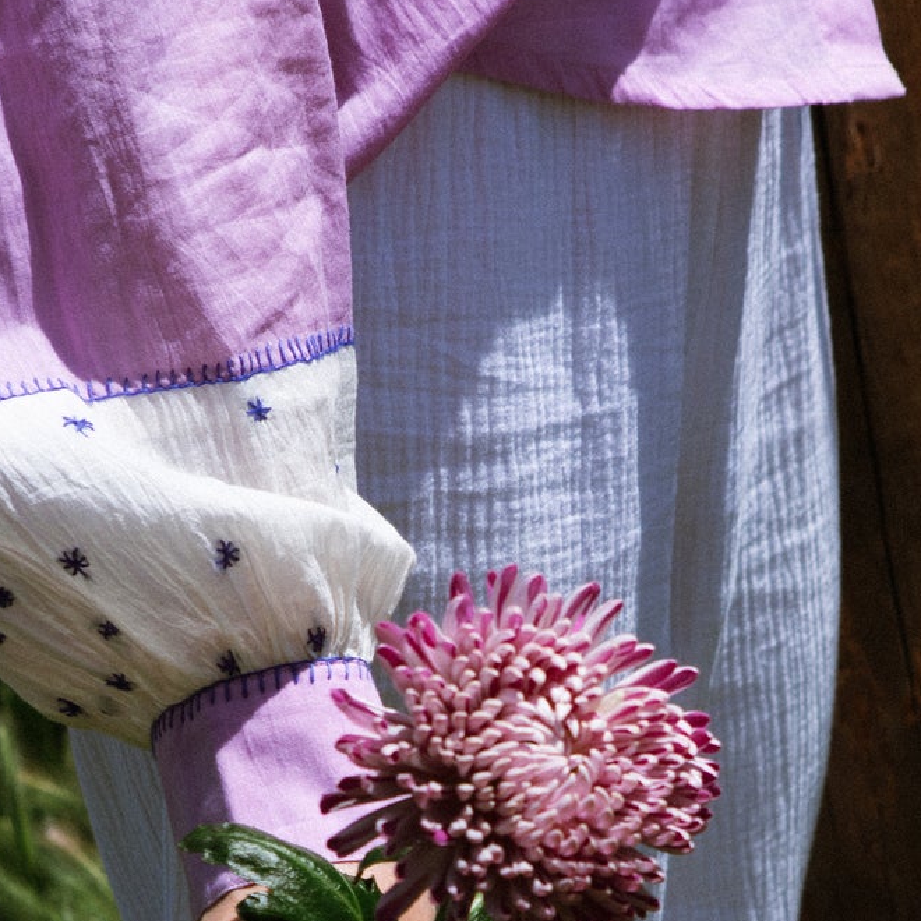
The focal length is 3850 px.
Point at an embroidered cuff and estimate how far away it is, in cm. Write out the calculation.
Location: (258, 757)
Opposite edges: (179, 837), (355, 656)
Size in pixels = √((355 − 179)² + (837 − 656)²) = 252 px
Real size ≈ 8.4 cm
Depth = focal length × real size / size in pixels = 3850 × 8.4 / 252 = 128.3 cm
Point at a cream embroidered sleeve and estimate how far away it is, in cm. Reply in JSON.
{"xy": [140, 536], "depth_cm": 123.9}
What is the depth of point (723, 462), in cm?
157.0
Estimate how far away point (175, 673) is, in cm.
127.5
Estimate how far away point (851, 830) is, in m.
1.922
